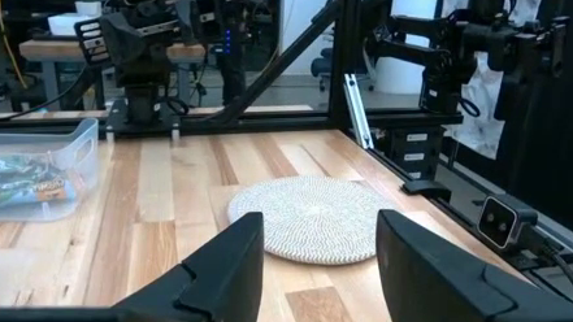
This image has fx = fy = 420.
How far does the white woven disc sit from the gripper fingertips? Use inches. Digits only.
Answer: 15
